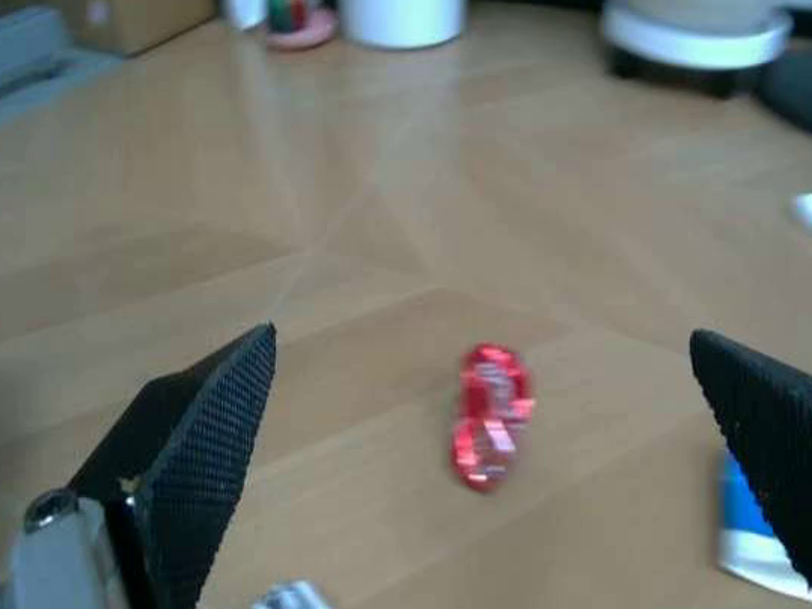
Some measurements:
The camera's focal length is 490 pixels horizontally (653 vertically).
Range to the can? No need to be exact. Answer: 47 centimeters
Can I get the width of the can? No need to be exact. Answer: 7 centimeters
